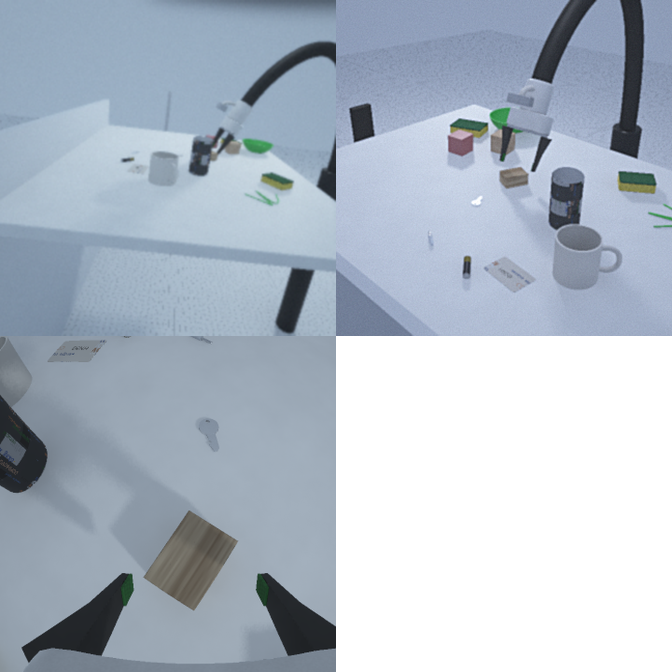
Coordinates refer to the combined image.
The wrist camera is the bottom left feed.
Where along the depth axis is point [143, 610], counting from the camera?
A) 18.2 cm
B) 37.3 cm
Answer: A) 18.2 cm
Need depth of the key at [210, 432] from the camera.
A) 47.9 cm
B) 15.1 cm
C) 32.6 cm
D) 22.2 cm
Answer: D) 22.2 cm
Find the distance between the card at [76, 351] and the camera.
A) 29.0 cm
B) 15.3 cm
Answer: A) 29.0 cm
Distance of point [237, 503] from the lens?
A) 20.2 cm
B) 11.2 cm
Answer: A) 20.2 cm
